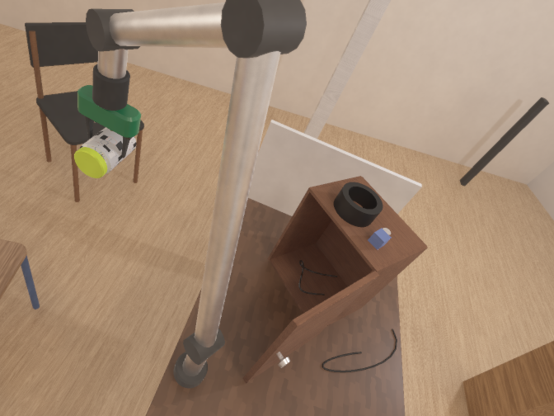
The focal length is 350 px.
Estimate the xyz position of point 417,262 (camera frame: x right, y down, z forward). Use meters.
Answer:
(1.054, 0.414, 2.732)

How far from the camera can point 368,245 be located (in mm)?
837

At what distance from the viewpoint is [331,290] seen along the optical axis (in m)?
1.12

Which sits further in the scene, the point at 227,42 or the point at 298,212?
the point at 298,212

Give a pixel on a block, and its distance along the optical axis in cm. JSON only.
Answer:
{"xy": [379, 238], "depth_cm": 82.2}

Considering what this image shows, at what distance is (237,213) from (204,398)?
1.783 feet

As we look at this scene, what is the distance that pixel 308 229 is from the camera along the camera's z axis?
1.10 m

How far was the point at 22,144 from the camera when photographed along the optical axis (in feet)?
7.07

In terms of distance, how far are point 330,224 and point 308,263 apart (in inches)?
5.81

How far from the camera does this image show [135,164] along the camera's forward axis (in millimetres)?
2164

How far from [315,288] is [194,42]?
2.812 ft

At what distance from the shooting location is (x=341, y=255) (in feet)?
3.76

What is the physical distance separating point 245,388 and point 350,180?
0.60 meters

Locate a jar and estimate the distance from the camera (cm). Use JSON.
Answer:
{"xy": [101, 153], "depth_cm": 64.6}

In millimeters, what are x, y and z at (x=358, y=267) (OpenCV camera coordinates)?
(248, 181, 1101)

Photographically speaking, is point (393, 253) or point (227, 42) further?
point (393, 253)

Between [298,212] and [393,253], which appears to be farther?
[298,212]

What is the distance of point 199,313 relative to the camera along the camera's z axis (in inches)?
24.25

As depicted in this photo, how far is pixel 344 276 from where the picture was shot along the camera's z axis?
1156 mm
